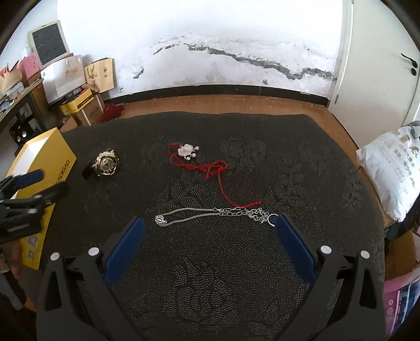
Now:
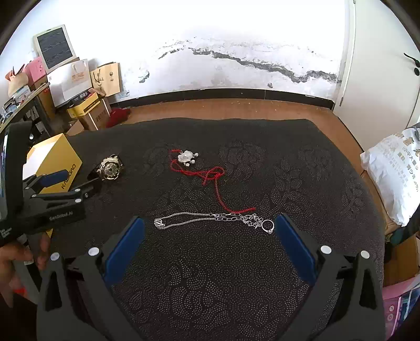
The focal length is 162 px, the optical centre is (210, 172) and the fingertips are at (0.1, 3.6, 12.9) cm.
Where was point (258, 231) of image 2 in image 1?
[265, 226]
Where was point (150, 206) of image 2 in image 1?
[150, 203]
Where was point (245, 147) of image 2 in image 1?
[246, 140]
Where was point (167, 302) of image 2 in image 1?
[172, 303]
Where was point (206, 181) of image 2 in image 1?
[208, 175]
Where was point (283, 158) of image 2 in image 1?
[284, 152]
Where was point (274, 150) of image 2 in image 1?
[275, 144]
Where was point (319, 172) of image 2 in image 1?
[320, 167]
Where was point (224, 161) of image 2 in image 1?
[226, 154]
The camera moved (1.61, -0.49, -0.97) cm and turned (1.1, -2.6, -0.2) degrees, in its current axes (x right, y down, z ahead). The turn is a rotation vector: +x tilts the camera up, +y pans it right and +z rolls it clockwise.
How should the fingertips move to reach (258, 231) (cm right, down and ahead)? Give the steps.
In image 1: (265, 226)
Lens distortion: small
Without the rotation = (265, 226) rotated by (-1.1, 2.6, 0.2) degrees = (274, 231)
Parallax in x = 274 - 258 = 16 px
Pixels from centre = 274 - 210 = 64 px
Depth = (focal length · move right - pixels from centre · move ahead) / parallax = (162 · 1.61 - 64 · (-0.97)) / 16 = (260.82 - (-62.08)) / 16 = 322.9 / 16 = 20.2 cm
Right of the camera ≈ 6.5 cm
Down from the camera ≈ 8.2 cm
Offset = (right, down, depth) - fingertips = (6.5, 8.2, 20.2) - (0.1, 3.6, 12.9) = (6.4, 4.6, 7.3) cm
Between the fingers? no
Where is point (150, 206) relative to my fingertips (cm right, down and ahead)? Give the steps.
In image 1: (150, 203)
Lens distortion: small
Without the rotation = (150, 203) rotated by (-1.1, 2.6, 0.2) degrees = (158, 206)
Parallax in x = 158 - 150 = 8 px, too small to triangulate
Depth ≈ 25.0 cm
Right of the camera ≈ -10.1 cm
Down from the camera ≈ 5.8 cm
Offset = (right, down, depth) - fingertips = (-10.1, 5.8, 25.0) - (0.1, 3.6, 12.9) = (-10.2, 2.2, 12.1) cm
Between the fingers? no
